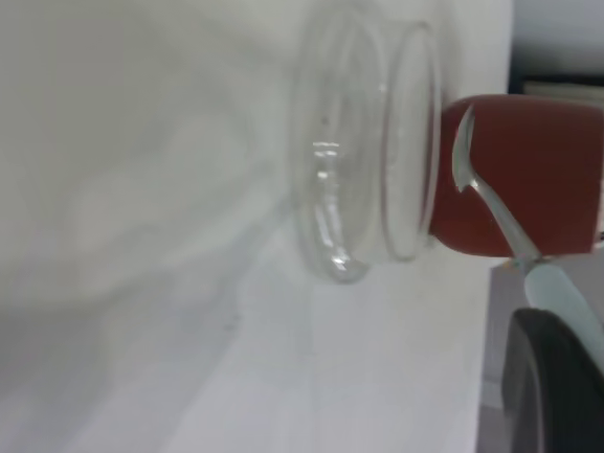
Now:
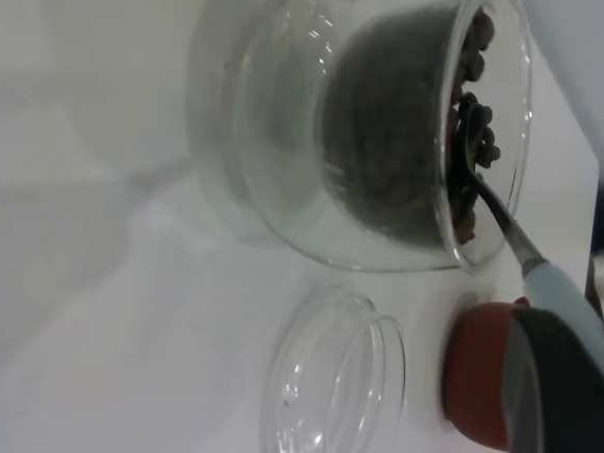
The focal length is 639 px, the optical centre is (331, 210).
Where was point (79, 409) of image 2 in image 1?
[36, 8]
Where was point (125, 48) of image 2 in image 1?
out of view
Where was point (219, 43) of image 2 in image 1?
out of view
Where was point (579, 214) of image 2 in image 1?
[502, 50]
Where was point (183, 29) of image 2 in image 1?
out of view
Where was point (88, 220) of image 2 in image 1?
out of view
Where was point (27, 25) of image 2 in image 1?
out of view
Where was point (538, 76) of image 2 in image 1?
out of view
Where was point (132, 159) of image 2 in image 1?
out of view
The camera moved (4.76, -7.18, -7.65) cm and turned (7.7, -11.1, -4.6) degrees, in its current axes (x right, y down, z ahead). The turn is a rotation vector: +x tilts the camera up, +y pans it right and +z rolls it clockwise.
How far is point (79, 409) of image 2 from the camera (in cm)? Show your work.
Same point in image 1: (36, 8)
Lens distortion: small
With the camera's turn undone = (36, 8) rotated by (-7.7, 11.1, 4.6) degrees = (194, 93)
Parallax in y = 93 - 409 = -316 px
Pixels from centre = 93 - 210 = -117 px
Depth = (focal length * move down - pixels from centre * move ahead) / parallax = (639 * (-7.18) - (-117) * (-7.65)) / (-316) = (-4588.02 - 895.05) / (-316) = -5483.07 / (-316) = 17.4 cm
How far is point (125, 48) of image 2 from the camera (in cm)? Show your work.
Same point in image 1: out of view, so can't triangulate
Depth ≈ 17.7 cm
